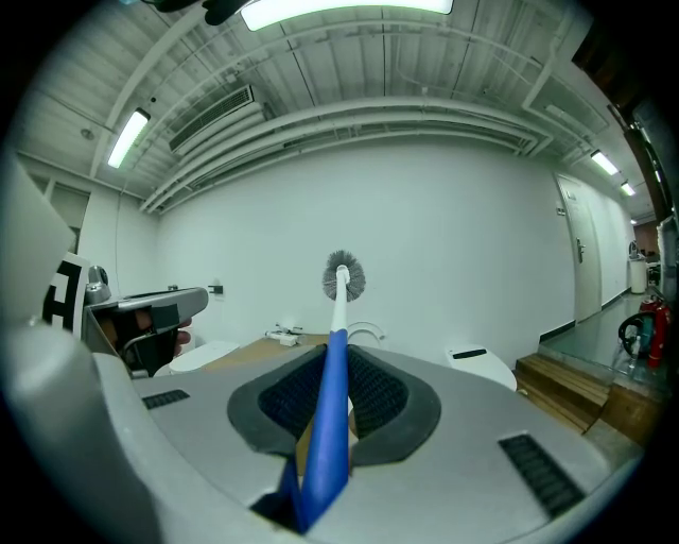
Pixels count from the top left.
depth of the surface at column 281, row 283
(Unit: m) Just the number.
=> 1.38
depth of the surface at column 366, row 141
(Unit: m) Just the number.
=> 1.37
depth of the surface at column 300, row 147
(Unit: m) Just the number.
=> 1.40
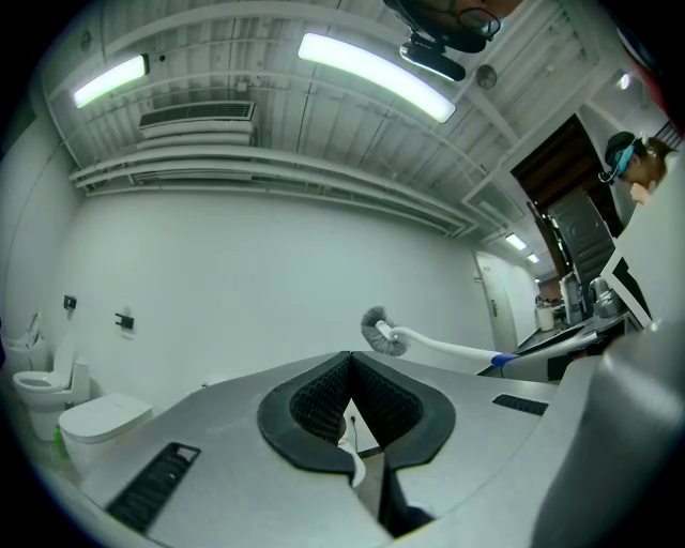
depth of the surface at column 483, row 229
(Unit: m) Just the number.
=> 2.36
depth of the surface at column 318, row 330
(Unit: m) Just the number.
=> 1.18
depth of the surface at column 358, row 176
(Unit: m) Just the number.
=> 1.36
